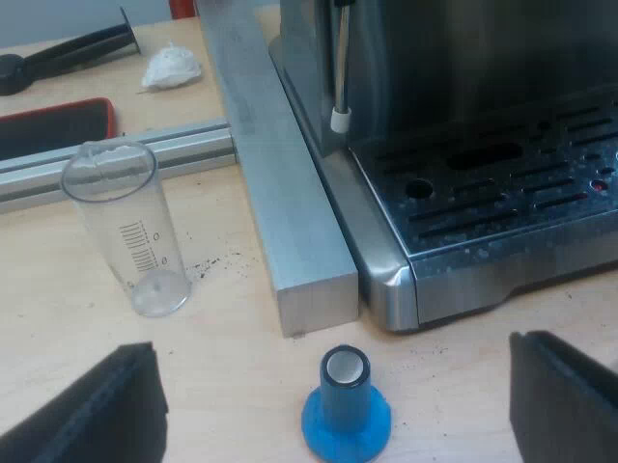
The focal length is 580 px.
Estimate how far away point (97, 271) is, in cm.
42.9
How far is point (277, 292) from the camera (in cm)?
34.6
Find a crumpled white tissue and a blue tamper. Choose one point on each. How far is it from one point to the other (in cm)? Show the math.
Crumpled white tissue: at (172, 68), depth ≈ 57.2 cm
Blue tamper: at (346, 407), depth ≈ 30.0 cm
Gap in the image plane ≈ 29.9 cm
Depth gap = 57.2 − 30.0 = 27.2 cm
Total distance = √(gap in the image plane² + depth gap²) = √(29.9² + 27.2²) = 40.4 cm
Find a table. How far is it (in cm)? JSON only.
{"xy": [208, 265], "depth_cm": 42.8}
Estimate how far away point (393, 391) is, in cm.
35.4
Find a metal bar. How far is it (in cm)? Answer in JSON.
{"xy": [275, 164], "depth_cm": 41.7}
